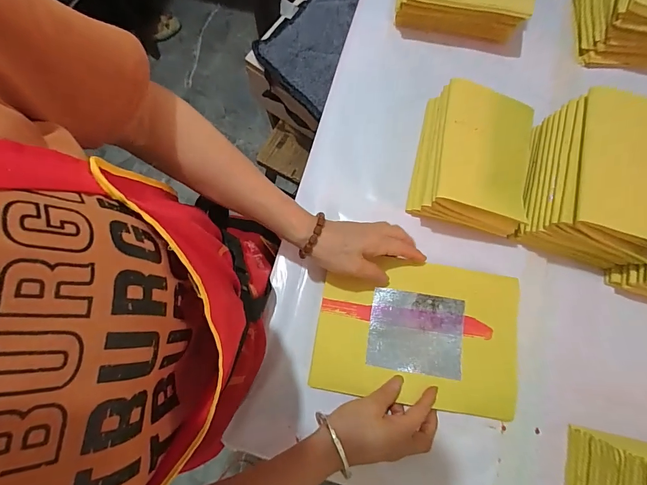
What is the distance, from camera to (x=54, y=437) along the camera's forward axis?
5.49 inches

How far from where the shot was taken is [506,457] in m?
0.394

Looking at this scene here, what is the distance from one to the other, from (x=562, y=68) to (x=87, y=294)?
63.0cm

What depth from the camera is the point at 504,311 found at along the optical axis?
418 mm

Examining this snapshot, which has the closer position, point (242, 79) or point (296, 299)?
point (296, 299)

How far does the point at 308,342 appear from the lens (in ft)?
1.382

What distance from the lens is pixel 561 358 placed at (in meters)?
0.431

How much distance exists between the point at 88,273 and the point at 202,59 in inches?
68.98

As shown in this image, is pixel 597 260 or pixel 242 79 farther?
pixel 242 79

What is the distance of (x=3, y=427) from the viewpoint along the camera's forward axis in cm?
12.8

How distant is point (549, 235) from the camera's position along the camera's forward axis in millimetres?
407

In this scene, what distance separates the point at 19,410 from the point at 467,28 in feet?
1.992

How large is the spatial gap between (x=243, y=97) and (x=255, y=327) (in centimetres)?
148.1

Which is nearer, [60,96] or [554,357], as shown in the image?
[60,96]

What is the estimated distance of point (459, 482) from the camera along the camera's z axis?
0.383 m

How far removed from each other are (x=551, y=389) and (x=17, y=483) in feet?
1.585

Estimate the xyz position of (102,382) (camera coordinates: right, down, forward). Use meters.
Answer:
(-0.094, 0.060, 0.152)

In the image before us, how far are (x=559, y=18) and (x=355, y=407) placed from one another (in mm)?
606

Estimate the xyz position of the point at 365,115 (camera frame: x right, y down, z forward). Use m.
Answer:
(0.060, -0.184, 0.517)

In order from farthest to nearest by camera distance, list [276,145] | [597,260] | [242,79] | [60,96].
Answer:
[242,79]
[276,145]
[597,260]
[60,96]

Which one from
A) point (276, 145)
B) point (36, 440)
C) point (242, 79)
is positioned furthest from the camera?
point (242, 79)

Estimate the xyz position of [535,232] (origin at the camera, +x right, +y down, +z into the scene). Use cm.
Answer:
(24.7, -1.2, 41.7)

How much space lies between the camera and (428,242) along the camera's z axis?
45.4 centimetres
